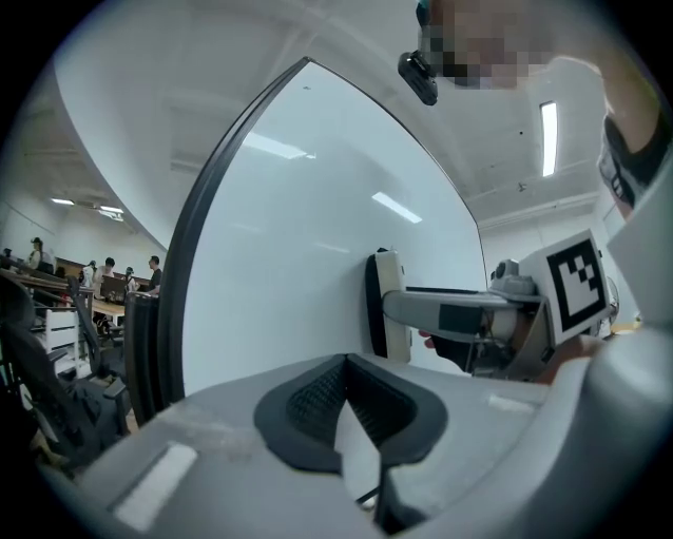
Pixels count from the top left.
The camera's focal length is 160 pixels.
In this photo, of pixel (382, 208) and pixel (263, 131), the more distant one is pixel (382, 208).
Pixel (405, 342) and pixel (439, 272) differ in depth, and the closer of them is pixel (405, 342).
The z-distance from the camera to the eraser @ (395, 342) is 13.5 cm.
Measured from the camera, the farther of pixel (311, 203) and pixel (264, 217) is pixel (311, 203).
